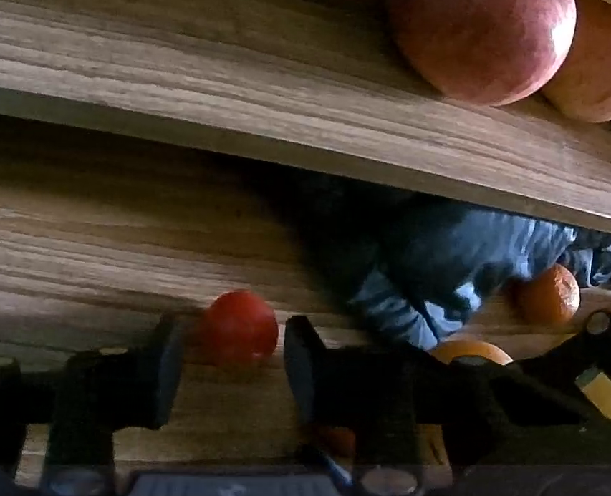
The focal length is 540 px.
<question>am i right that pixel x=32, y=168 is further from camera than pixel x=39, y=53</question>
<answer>yes</answer>
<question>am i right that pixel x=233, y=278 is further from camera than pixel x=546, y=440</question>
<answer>yes</answer>
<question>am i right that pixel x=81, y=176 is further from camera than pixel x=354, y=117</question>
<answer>yes</answer>
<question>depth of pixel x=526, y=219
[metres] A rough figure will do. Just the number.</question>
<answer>0.18</answer>
